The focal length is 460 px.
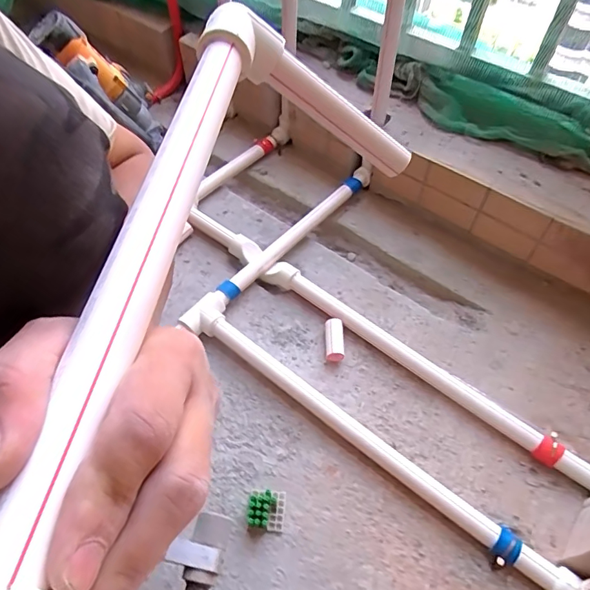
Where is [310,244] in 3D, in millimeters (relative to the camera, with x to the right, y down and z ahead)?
(26, -85, 773)

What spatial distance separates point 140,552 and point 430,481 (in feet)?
1.507

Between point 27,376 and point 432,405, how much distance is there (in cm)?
54.4

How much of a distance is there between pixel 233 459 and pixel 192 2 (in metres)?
0.840

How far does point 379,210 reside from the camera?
2.707 feet

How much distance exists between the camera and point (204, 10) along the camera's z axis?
0.878 metres

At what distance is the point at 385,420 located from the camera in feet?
1.956

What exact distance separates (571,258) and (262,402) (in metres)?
0.497

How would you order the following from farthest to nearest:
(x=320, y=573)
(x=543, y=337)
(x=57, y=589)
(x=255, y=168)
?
(x=255, y=168) → (x=543, y=337) → (x=320, y=573) → (x=57, y=589)

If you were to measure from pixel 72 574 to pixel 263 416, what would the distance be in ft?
1.542

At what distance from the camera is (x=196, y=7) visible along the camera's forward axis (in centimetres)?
88.5

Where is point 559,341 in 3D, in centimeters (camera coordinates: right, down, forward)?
(38.9, 6.9, 67.3)

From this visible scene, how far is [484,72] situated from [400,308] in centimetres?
38.8

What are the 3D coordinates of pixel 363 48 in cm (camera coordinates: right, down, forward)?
(11.9, -42.8, 79.5)

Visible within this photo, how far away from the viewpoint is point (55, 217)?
17.4cm

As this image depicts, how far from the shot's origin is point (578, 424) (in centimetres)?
58.6

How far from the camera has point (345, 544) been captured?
0.508 metres

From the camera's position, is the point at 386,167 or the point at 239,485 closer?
the point at 386,167

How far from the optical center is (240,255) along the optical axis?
0.739m

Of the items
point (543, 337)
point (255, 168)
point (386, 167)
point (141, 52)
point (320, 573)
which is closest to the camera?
point (386, 167)

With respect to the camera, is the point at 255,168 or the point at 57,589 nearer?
the point at 57,589

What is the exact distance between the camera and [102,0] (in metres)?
1.021

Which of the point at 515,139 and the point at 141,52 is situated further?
the point at 141,52
